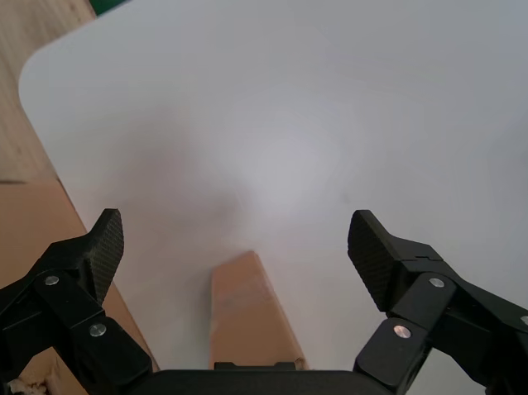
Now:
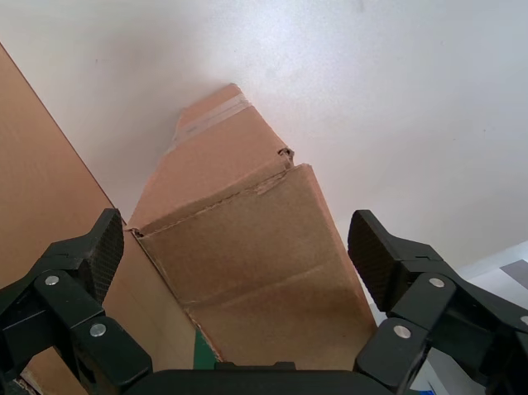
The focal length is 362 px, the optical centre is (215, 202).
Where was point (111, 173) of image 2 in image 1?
[147, 316]
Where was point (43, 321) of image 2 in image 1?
on the gripper
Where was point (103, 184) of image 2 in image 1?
[138, 325]
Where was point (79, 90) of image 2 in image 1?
[132, 249]
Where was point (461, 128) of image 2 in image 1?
hidden
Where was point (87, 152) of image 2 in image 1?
[130, 297]
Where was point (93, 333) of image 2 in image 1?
on the gripper
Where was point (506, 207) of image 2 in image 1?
hidden
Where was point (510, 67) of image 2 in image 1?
[470, 246]
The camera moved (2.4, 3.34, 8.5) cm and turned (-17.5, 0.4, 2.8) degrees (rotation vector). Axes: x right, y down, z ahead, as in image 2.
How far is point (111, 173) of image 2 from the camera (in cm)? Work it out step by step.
Match in image 1: (147, 316)
Lens distortion: small
Without the rotation = (147, 316) rotated by (17.5, -0.4, -2.8) degrees = (150, 205)
Shift in x = 150 - 111 = 39 px
Pixels from centre = 150 - 215 = -65 px
Depth = (focal length * move right - pixels from centre * move ahead) / shift = (362 * 2.4 - (-65) * 8.5) / 39 = (868.8 - (-552.5)) / 39 = 1421.3 / 39 = 36.4 cm
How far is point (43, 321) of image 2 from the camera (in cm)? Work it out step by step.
Match in image 1: it moves with the camera, so can't triangulate
Estimated depth ≈ 10.3 cm
